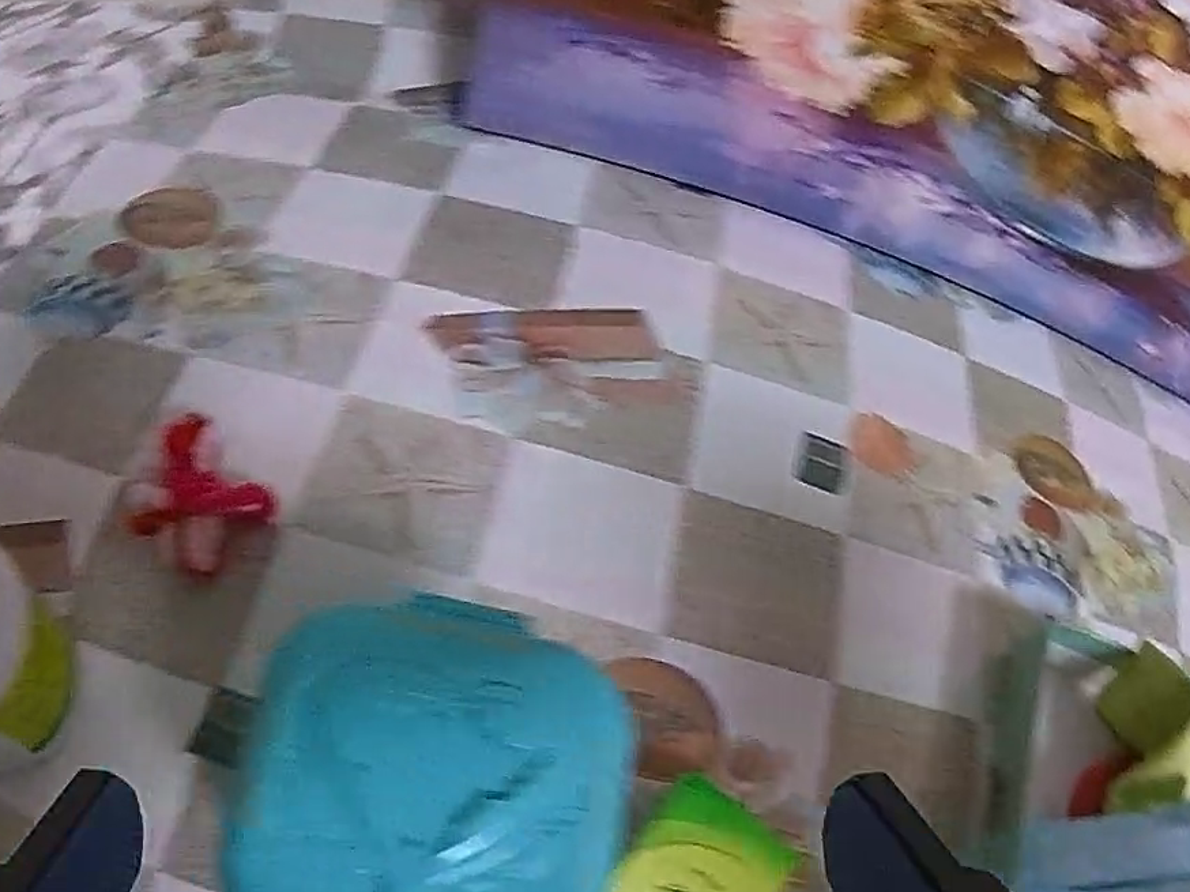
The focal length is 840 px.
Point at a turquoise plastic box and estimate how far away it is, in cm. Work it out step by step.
Position in the image: (428, 806)
Edges: (242, 747), (622, 849)
Size in pixels = sqrt((622 - 242)^2 + (849 - 747)^2) = 393 px
True size ≈ 8.3 cm
Depth = focal length * true size / size in pixels = 840 * 8.3 / 393 = 17.7 cm
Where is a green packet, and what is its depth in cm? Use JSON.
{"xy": [693, 888], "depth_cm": 21.8}
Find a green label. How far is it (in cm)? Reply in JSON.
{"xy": [38, 684], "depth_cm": 21.0}
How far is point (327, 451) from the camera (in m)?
0.300
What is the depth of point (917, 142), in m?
0.332
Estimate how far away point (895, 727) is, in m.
0.268
